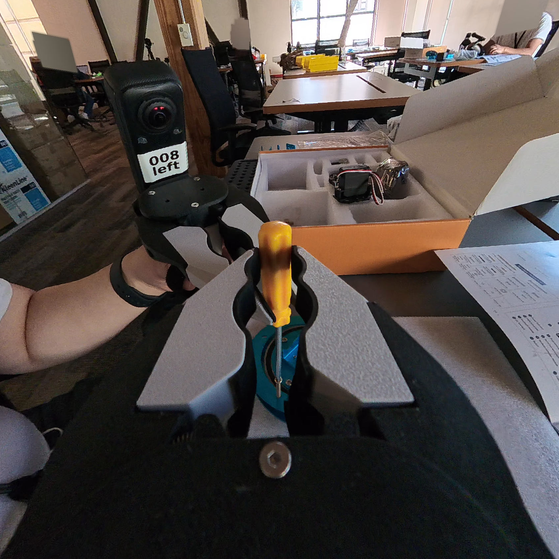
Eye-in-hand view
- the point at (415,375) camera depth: 2.8 inches
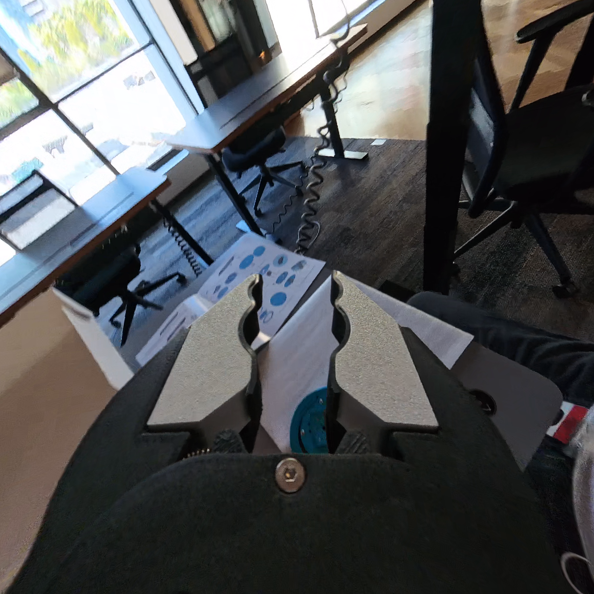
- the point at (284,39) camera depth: 132.4 inches
